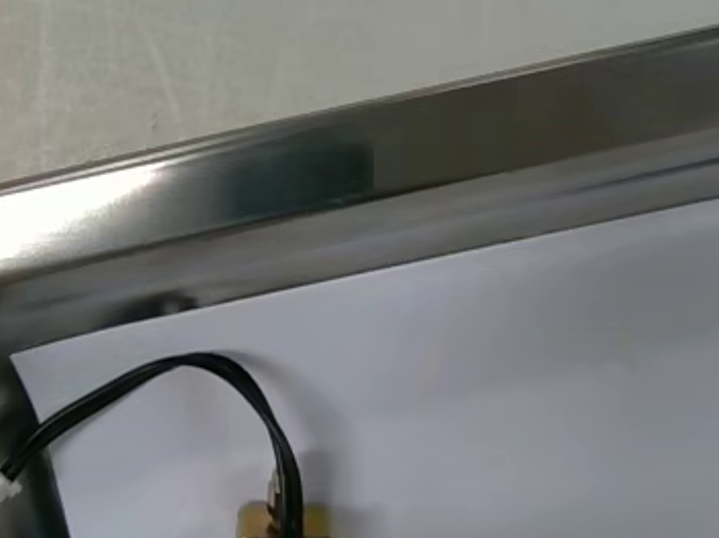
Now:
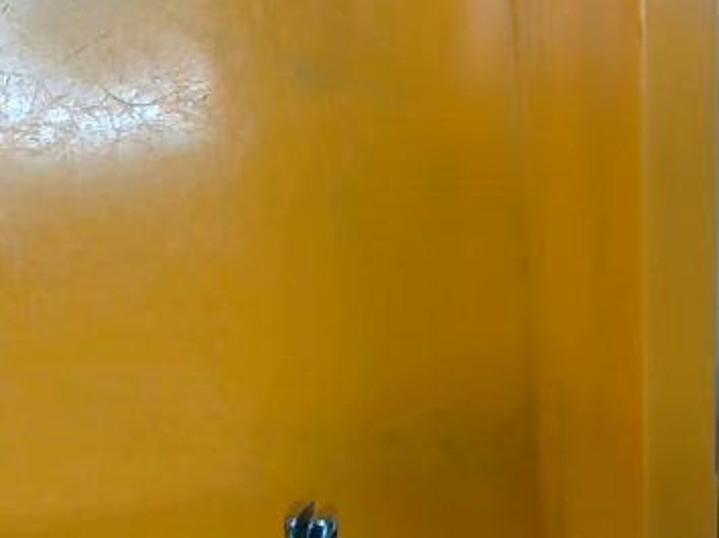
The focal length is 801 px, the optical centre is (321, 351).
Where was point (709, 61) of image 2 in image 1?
out of view
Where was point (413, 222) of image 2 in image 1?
out of view
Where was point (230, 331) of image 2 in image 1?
out of view
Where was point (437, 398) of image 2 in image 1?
out of view
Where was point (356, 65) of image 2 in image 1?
out of view
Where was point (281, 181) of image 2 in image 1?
out of view
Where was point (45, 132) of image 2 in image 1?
out of view
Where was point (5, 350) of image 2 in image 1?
out of view
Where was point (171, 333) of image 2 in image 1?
out of view
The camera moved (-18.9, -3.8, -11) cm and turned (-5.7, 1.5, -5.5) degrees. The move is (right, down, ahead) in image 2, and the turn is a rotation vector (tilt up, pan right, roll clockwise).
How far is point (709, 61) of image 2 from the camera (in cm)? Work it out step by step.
Same point in image 1: out of view, so can't triangulate
Depth by eye ≈ 14.5 cm
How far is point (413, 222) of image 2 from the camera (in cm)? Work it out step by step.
Same point in image 1: out of view, so can't triangulate
Depth by eye ≈ 21.8 cm
